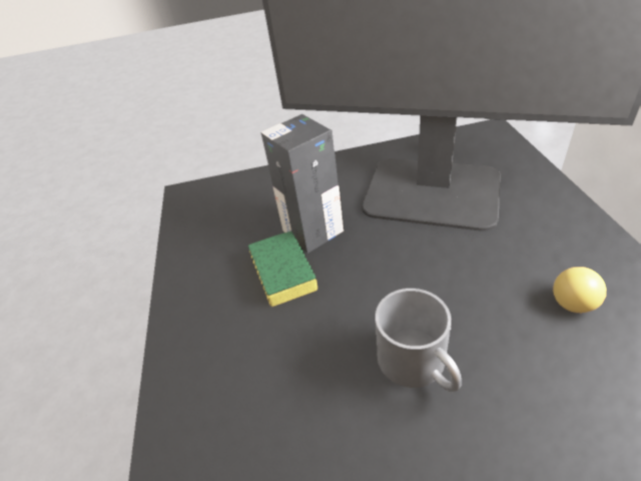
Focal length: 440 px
measured distance the sponge at [282, 268] to the mug at [415, 329]	8.0 inches.
the mug at [415, 329] distance to camera	22.2 inches.
camera depth of the sponge at [282, 268]	25.1 inches.
depth to the box at [304, 179]	24.0 inches.
sensor-to-spot at pixel [310, 242] distance	27.0 inches.
depth reading for the ball at [579, 290]	20.8 inches.
camera depth of the spot at pixel [62, 439]	54.6 inches.
farther one between the spot at pixel [277, 275] and the spot at pixel [569, 300]	The spot at pixel [277, 275].
